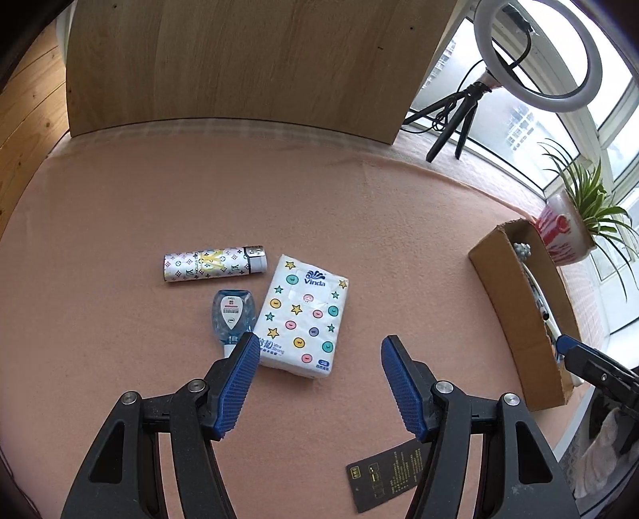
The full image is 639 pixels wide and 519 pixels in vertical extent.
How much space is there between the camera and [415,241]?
26.9 cm

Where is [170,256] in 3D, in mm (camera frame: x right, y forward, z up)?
(-118, 171, 13)

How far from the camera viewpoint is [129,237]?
0.571 feet

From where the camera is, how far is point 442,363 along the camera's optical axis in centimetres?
20.8

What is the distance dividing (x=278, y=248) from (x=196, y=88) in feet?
0.87

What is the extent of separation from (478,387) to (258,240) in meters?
0.27

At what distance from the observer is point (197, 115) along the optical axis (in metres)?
0.27

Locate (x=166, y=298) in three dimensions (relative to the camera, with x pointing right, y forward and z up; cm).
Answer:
(-11.9, 16.5, -2.0)

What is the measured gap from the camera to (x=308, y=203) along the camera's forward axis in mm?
248

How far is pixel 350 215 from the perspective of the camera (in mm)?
257

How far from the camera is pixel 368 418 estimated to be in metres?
0.17

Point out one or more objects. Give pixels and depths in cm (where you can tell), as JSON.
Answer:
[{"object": "potted spider plant", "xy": [568, 232]}, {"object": "black card", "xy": [393, 472], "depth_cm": 14.8}, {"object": "wooden board", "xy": [240, 59]}, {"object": "tripod", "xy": [459, 119], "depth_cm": 33.1}, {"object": "small blue bottle", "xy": [232, 316], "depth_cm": 15.9}, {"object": "patterned white tube", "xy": [213, 263], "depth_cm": 17.9}]

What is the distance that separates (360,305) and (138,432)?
0.19m

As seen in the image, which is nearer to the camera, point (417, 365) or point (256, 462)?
point (417, 365)

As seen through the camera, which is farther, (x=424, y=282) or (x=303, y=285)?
(x=424, y=282)

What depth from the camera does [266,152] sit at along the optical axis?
26.8 centimetres
